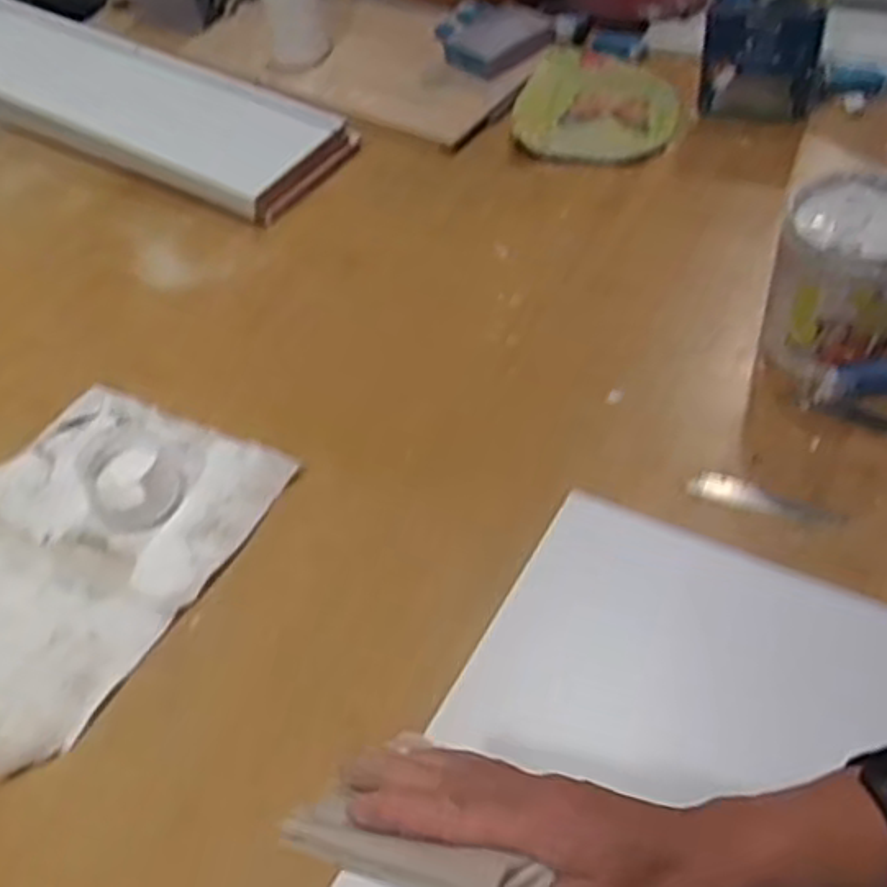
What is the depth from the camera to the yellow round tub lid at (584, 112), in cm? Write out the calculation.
Edges: (512, 108), (681, 107)
True size across the line of sight ≈ 16.8 cm
Size in the image = √((681 - 512)² + (108 - 107)²) = 169 px
Focal length ≈ 990 px
Depth = focal length × true size / size in the image = 990 × 16.8 / 169 = 98.4 cm
